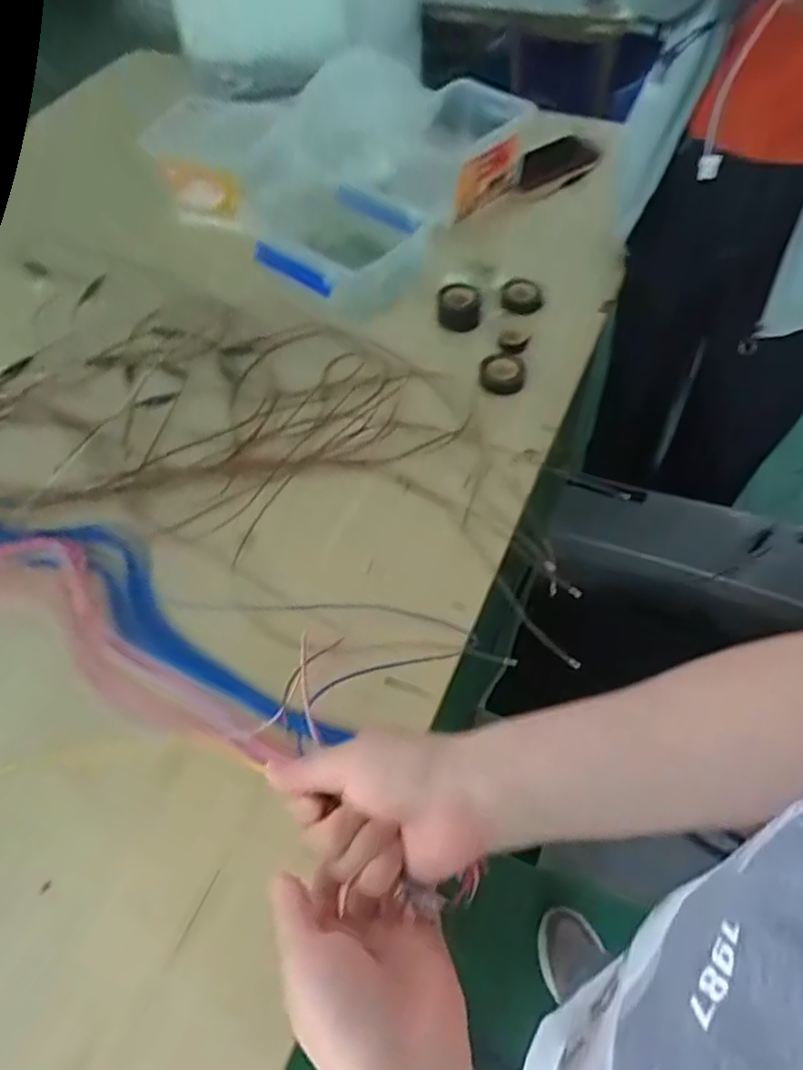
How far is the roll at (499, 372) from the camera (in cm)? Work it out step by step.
Edge pixels: (478, 374), (526, 374)
Physical size ≈ 6.0 cm
Size in the image = 526 - 478 = 48 px
Focal length ≈ 640 px
Depth = focal length × physical size / size in the image = 640 × 6.0 / 48 = 80.0 cm
